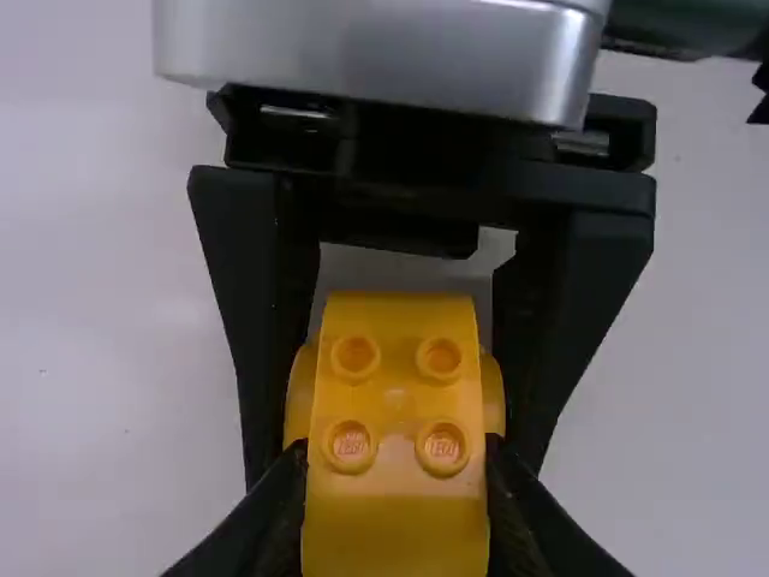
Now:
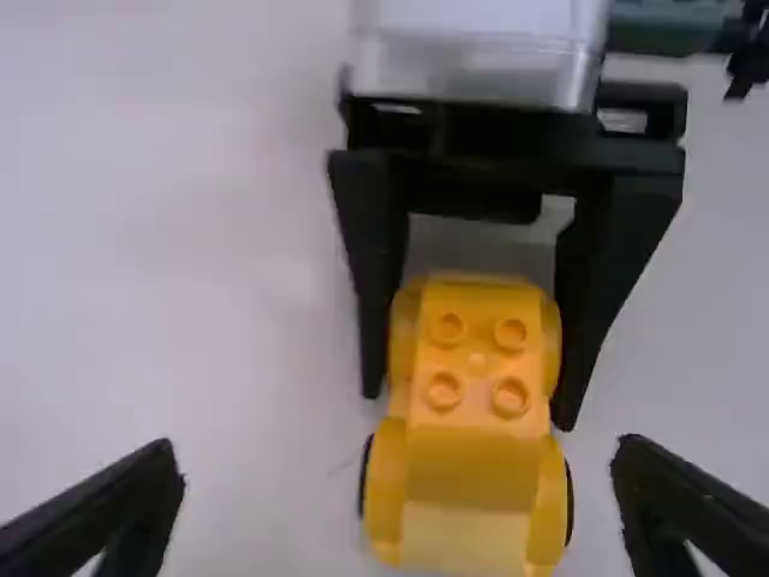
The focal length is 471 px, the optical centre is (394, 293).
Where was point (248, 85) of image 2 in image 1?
[102, 65]
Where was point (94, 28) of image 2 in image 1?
out of view
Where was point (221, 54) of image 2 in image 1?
[69, 23]
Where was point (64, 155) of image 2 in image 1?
out of view
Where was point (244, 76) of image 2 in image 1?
[99, 52]
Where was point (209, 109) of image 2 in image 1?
[46, 93]
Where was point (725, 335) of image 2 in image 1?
[679, 382]
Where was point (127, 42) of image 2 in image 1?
out of view
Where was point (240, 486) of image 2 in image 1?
out of view
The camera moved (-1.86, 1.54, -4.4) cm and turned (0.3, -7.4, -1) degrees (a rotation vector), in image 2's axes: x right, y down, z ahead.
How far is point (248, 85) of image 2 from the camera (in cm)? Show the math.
Same point in image 1: (102, 65)
Lens distortion: small
Without the rotation = (102, 65) rotated by (-0.3, 7.4, 1) degrees = (185, 79)
Shift in x = 185 - 248 = -63 px
Pixels from centre = 185 - 394 = -209 px
Depth = (focal length * move right - pixels from centre * move ahead) / shift = (471 * (-1.86) - (-209) * (-4.4)) / (-63) = (-876.06 - 919.6) / (-63) = -1795.66 / (-63) = 28.5 cm
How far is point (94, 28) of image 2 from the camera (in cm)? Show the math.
Same point in image 1: out of view, so can't triangulate
Estimated depth ≈ 31.8 cm
